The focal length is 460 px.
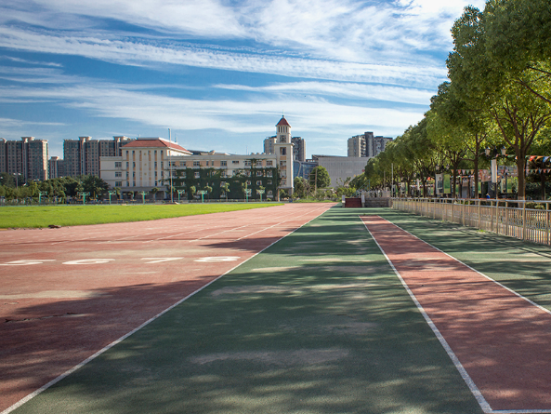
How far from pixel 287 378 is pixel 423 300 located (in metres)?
3.89

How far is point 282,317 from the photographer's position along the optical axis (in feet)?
22.0

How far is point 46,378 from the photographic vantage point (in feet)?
15.2

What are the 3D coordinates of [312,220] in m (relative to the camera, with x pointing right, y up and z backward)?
(2.72, -0.95, -33.96)

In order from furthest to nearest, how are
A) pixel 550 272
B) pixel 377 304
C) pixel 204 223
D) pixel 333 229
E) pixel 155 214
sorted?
pixel 155 214 > pixel 204 223 > pixel 333 229 > pixel 550 272 > pixel 377 304

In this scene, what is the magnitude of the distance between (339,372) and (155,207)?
6847 centimetres

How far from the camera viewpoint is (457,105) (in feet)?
84.2

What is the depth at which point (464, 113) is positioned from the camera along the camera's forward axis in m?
25.8

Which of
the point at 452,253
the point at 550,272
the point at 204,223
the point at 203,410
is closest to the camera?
the point at 203,410

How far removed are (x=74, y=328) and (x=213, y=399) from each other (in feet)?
10.4

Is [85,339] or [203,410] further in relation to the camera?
[85,339]

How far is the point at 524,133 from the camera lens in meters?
27.5

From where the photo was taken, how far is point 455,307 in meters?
7.17

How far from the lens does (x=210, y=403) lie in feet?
13.0

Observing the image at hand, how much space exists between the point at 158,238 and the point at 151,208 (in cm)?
4622

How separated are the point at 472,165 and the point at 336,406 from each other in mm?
63511

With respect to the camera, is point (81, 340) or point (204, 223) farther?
point (204, 223)

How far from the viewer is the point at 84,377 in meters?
4.61

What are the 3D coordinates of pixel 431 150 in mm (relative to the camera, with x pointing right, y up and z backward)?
(16205, 5883, -48139)

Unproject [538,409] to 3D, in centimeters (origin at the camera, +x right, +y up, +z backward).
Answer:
(215, -165, -378)

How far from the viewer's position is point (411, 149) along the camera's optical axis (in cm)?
4943

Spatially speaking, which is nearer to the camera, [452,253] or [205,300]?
[205,300]

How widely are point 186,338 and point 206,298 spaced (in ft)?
7.35
